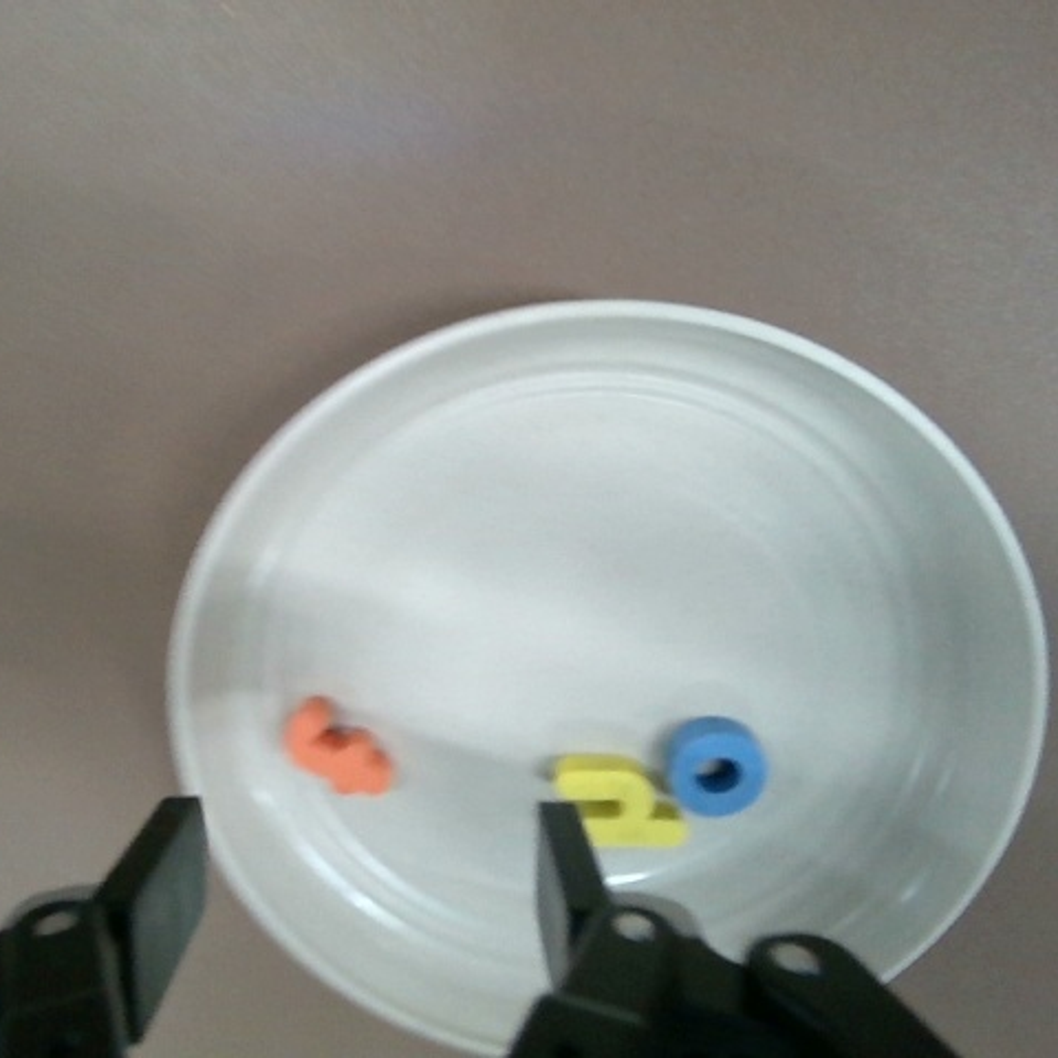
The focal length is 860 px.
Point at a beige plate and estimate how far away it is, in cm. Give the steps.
Position in the image: (646, 463)
Edge pixels: (173, 747), (1032, 581)
Apparent size = √((1032 - 173)² + (747 - 581)²) = 875 px
True size ≈ 19.6 cm
Depth = focal length · true size / apparent size = 860 · 19.6 / 875 = 19.3 cm
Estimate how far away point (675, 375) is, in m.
0.187
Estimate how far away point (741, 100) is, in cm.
18.0
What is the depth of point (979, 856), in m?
0.198
